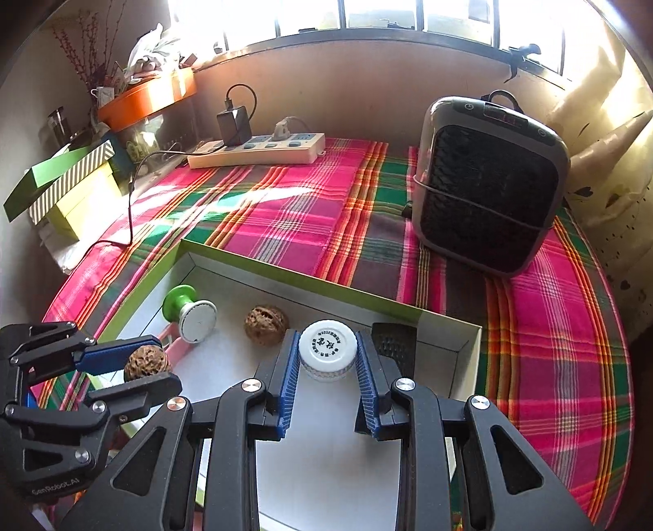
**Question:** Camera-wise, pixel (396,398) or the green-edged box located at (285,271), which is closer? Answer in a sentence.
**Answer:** The nearer one is pixel (396,398).

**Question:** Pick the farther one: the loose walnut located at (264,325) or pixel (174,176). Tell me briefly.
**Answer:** Farther: pixel (174,176)

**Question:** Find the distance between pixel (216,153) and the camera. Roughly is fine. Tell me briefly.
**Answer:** Estimated at 37 centimeters.

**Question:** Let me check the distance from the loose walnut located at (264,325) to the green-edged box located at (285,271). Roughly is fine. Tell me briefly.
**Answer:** approx 4 centimeters

